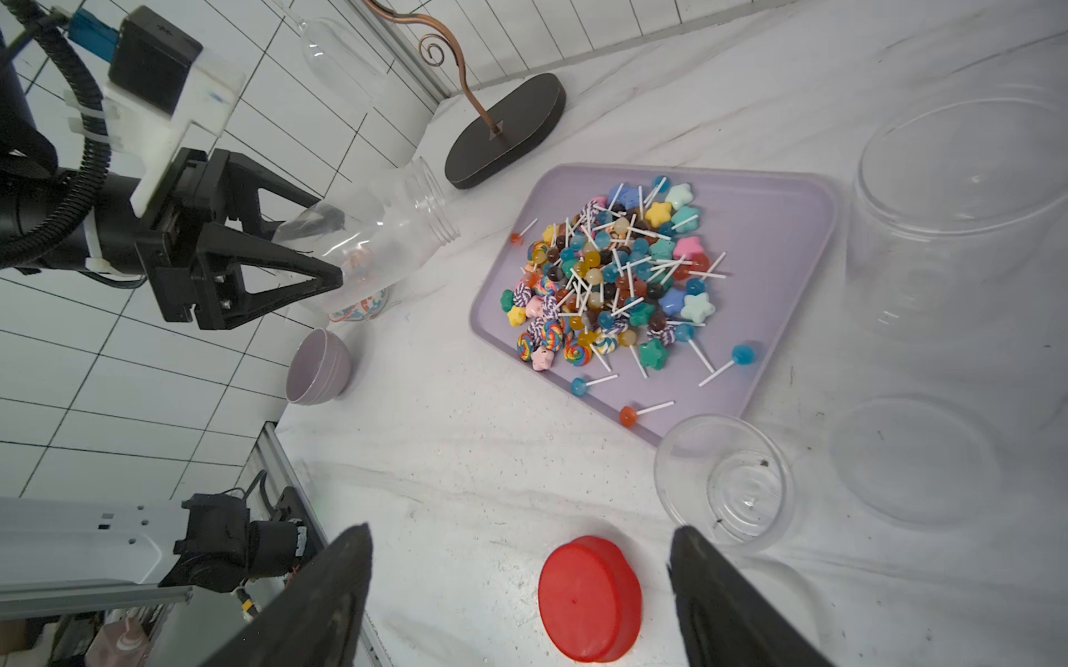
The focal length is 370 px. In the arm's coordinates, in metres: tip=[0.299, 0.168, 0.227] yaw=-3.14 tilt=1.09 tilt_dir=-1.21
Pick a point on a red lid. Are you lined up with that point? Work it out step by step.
Red lid: at (587, 587)
Where the gripper would land if lowered straight down: (700, 557)
Gap right in the image ≈ -0.071 m
Gap up in the image ≈ -0.017 m
Image right, in the arm's axes = (cos(yaw), sin(yaw)) = (cos(-3.14), sin(-3.14)) = (-1.000, -0.002)
Image up, in the arm's axes = (-sin(yaw), cos(yaw)) = (0.002, -1.000)
Move = gap right × image right + gap up × image up = -0.071 × (-1.000, -0.002) + (-0.017) × (0.002, -1.000) = (0.071, 0.017) m
Target = tip + move = (0.299, 0.168) + (0.071, 0.017) = (0.370, 0.185) m
Length of the move = √(0.071² + 0.017²) = 0.073 m
Lined up (within 0.02 m)? 0.073 ≥ 0.02, so no
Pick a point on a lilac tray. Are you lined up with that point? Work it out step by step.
Lilac tray: at (765, 214)
Where the gripper would land if lowered straight down: (700, 557)
Gap right in the image ≈ 0.101 m
Gap up in the image ≈ 0.225 m
Image right, in the arm's axes = (cos(yaw), sin(yaw)) = (cos(-3.14), sin(-3.14)) = (-1.000, -0.002)
Image up, in the arm's axes = (-sin(yaw), cos(yaw)) = (0.002, -1.000)
Move = gap right × image right + gap up × image up = 0.101 × (-1.000, -0.002) + 0.225 × (0.002, -1.000) = (-0.101, -0.225) m
Target = tip + move = (0.299, 0.168) + (-0.101, -0.225) = (0.198, -0.057) m
Length of the move = √((-0.101)² + (-0.225)²) = 0.247 m
Lined up (within 0.02 m)? 0.247 ≥ 0.02, so no
